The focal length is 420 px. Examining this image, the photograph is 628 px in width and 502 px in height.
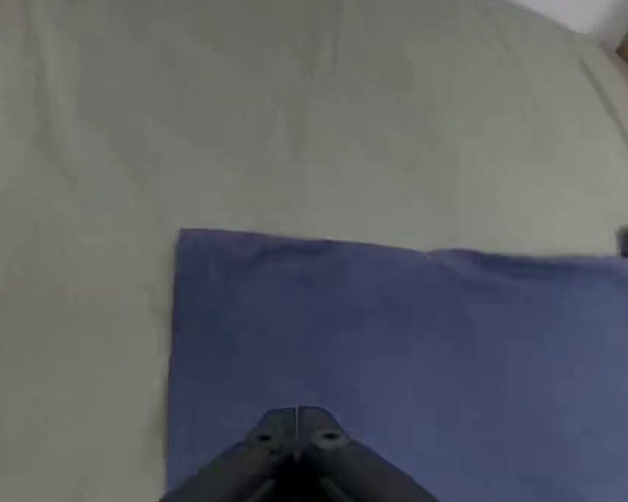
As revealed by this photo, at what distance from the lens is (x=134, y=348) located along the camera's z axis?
0.224m

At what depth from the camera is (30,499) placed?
164 millimetres

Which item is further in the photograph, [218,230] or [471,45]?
[471,45]

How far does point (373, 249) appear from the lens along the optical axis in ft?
0.992

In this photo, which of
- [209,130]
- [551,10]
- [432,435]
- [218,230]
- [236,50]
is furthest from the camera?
[551,10]

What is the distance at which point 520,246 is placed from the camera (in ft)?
1.137

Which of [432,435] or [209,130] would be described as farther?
[209,130]

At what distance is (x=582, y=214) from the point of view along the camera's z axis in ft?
1.320

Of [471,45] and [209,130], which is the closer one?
[209,130]

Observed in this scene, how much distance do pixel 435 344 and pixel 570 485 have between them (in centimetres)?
15.2

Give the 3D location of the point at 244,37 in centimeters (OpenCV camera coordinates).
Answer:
(-7.3, -22.9, 41.2)

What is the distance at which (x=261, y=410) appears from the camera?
0.735 feet

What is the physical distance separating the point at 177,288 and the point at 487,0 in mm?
821

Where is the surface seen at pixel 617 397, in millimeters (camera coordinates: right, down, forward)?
(260, 126, 291)

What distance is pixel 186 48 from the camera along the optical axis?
1.246ft

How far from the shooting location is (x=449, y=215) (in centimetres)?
34.2

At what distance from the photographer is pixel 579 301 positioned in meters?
0.333

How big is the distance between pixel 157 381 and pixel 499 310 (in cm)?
24.5

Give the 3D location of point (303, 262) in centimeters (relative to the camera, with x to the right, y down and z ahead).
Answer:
(-0.7, 0.7, 28.2)

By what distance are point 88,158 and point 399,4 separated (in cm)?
51.1

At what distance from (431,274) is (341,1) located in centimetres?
42.4

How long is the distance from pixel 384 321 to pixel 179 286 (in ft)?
0.436

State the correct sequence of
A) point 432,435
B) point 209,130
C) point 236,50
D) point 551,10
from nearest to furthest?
point 432,435, point 209,130, point 236,50, point 551,10
